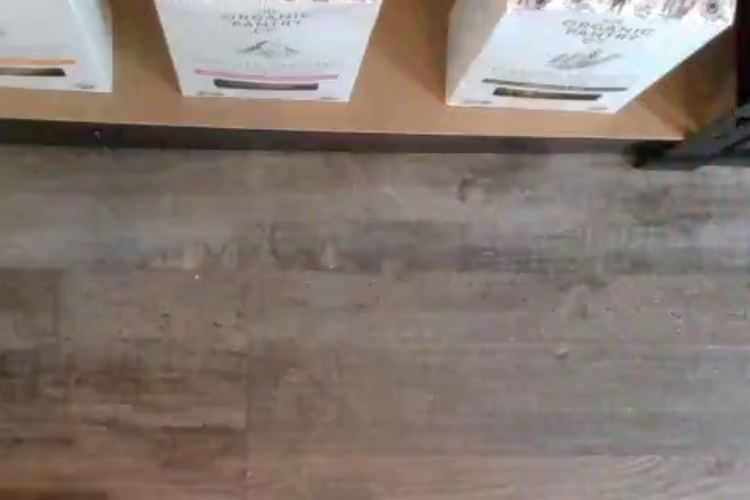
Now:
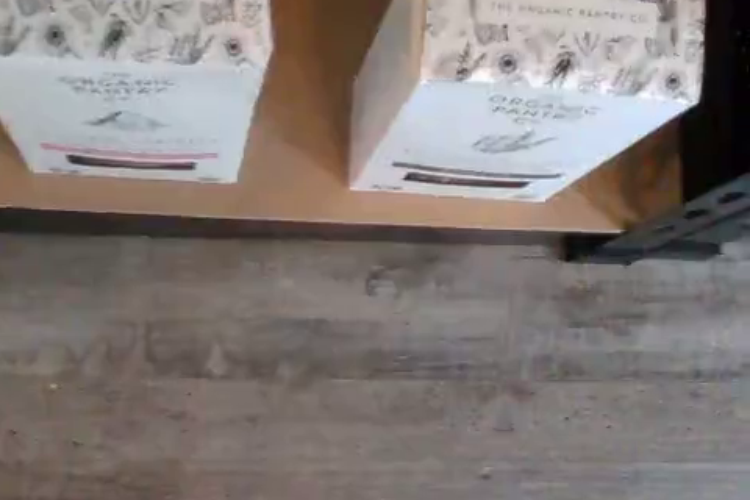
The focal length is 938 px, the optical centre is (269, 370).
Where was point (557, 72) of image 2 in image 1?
[616, 1]
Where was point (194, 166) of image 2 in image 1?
[317, 86]
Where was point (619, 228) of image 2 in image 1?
[680, 136]
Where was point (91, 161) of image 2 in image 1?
[234, 84]
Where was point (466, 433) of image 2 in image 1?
[545, 318]
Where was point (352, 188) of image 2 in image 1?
[448, 103]
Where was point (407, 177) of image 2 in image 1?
[495, 92]
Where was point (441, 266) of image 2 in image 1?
[525, 173]
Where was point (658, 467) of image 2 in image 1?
[717, 348]
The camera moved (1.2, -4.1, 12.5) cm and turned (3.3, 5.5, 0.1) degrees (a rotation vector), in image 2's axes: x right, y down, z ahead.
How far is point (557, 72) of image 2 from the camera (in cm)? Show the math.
Same point in image 1: (616, 1)
Lens distortion: small
Without the rotation = (616, 1) rotated by (-3.3, -5.5, -0.1) degrees = (510, 71)
Shift in x = 510 - 557 = -47 px
Pixels from centre = 510 - 269 = 241 px
Depth = (focal length * move right - pixels from centre * move ahead) / shift = (938 * 1.2 - 241 * 12.5) / (-47) = (1125.6 - 3012.5) / (-47) = -1886.9 / (-47) = 40.1 cm
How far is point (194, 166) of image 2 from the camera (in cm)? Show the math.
Same point in image 1: (317, 86)
Lens distortion: small
Without the rotation = (317, 86) rotated by (-3.3, -5.5, -0.1) degrees = (226, 144)
Shift in x = 226 - 194 = 32 px
Pixels from centre = 226 - 269 = -43 px
Depth = (focal length * move right - pixels from centre * move ahead) / shift = (938 * 1.2 - (-43) * 12.5) / 32 = (1125.6 - (-537.5)) / 32 = 1663.1 / 32 = 52.0 cm
